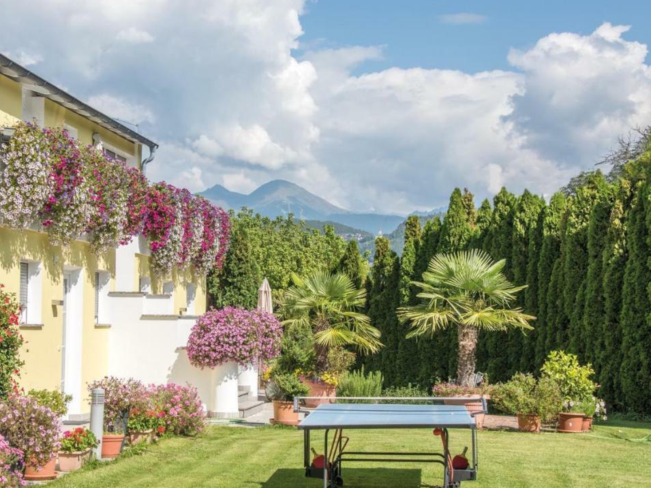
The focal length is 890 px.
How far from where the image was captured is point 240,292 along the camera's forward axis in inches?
1089

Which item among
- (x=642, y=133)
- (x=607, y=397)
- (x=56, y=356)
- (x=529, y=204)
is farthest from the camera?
(x=642, y=133)

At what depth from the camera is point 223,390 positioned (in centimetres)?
1864

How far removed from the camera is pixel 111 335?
17918mm

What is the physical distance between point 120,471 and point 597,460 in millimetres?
6582

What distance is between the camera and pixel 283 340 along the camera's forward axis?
63.0ft

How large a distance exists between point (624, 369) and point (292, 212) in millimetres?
21546

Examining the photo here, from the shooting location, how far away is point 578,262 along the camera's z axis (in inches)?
823

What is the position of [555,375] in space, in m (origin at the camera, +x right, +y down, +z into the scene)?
(4.33, 2.48, 16.80)

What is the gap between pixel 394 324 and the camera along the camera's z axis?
26384 millimetres

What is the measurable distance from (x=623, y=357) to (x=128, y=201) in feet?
35.5

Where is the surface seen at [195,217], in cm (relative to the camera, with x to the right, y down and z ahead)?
(-324, -67, 2198)

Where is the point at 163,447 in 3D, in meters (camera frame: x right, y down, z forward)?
(-2.49, 3.12, 13.44)

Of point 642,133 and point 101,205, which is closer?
point 101,205

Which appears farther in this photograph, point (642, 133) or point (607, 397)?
point (642, 133)

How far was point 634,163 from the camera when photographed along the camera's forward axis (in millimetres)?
20643

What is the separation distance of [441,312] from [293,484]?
10283mm

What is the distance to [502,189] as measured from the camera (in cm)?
2436

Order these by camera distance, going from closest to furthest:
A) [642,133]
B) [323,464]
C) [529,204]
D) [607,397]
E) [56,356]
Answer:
[323,464] → [56,356] → [607,397] → [529,204] → [642,133]

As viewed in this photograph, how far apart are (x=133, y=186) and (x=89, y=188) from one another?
3.35 metres

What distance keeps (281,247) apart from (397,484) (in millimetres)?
26046

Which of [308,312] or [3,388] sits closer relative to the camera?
[3,388]

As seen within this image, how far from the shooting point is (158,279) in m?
21.8
